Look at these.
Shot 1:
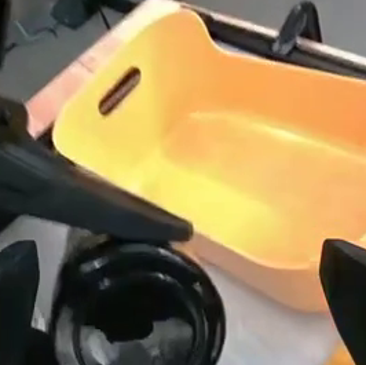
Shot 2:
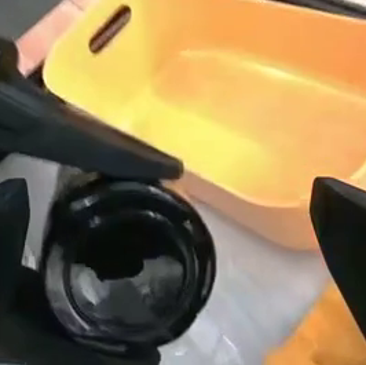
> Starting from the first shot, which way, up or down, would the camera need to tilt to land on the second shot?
Down
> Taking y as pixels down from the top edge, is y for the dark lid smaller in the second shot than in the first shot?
Yes
